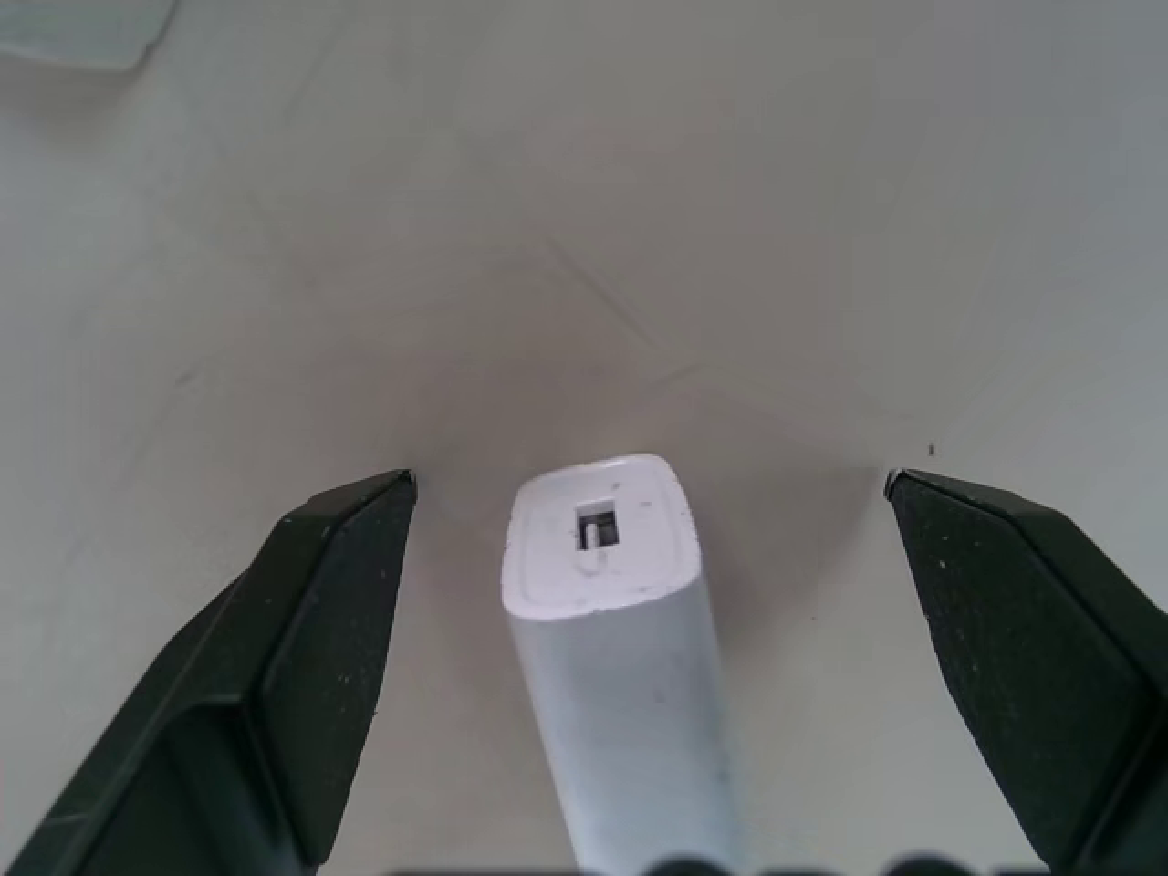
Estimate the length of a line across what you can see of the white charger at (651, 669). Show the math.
Actual span ~ 2.3 cm
Opposite edges: (530, 692), (720, 657)
Span in pixels = sqrt((720 - 530)**2 + (692 - 657)**2) = 193 px
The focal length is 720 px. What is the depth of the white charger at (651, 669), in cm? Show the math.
Depth = focal length * actual span / span in pixels = 720 * 2.3 / 193 = 8.6 cm
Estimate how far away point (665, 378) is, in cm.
10.4
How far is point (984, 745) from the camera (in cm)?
7.9
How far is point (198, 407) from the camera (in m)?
0.102
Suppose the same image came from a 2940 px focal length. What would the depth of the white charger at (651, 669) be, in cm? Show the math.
Depth = focal length * actual span / span in pixels = 2940 * 2.3 / 193 = 35.0 cm
